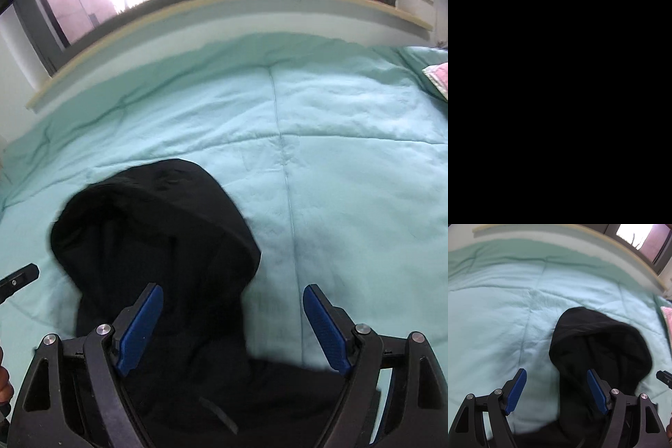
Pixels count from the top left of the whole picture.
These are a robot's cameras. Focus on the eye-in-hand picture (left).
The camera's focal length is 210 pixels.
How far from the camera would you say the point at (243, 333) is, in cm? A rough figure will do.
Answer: Estimated at 20 cm.
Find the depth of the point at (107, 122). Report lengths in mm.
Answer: It's 469 mm away.
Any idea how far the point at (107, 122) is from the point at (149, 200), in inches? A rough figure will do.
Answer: roughly 18 in
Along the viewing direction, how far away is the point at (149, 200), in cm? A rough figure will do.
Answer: 19 cm.
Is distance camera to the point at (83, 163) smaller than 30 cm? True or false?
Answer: false
